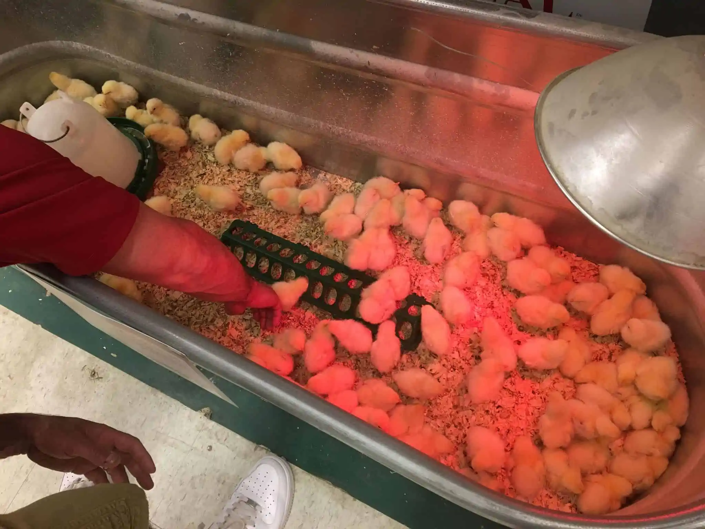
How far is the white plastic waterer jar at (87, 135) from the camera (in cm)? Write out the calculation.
Endpoints: (23, 103), (134, 176)
Real size ≈ 38.7 cm
Size in pixels = √((134 − 23)² + (176 − 103)²) = 133 px
Focal length ≈ 510 px
Distance from the camera = focal length × real size / size in pixels = 510 × 38.7 / 133 = 148.4 cm
